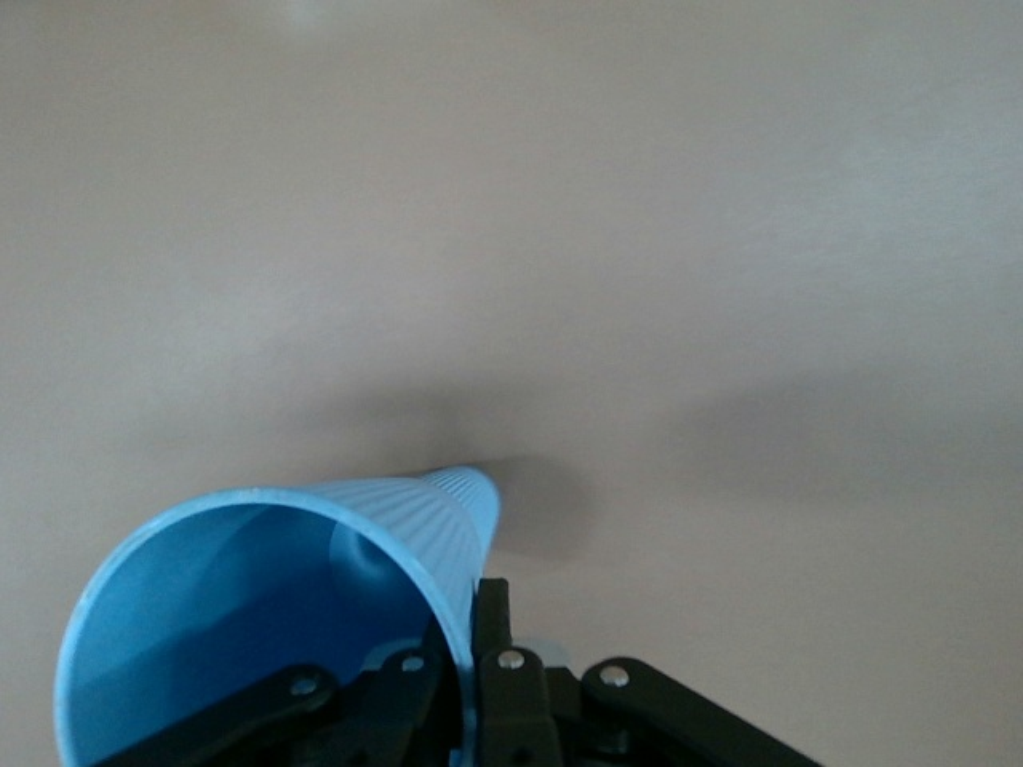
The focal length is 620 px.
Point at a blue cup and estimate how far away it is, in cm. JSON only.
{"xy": [250, 582], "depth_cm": 17.6}
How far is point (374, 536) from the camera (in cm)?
11.8
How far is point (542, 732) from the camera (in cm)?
8.9
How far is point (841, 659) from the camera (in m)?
0.399
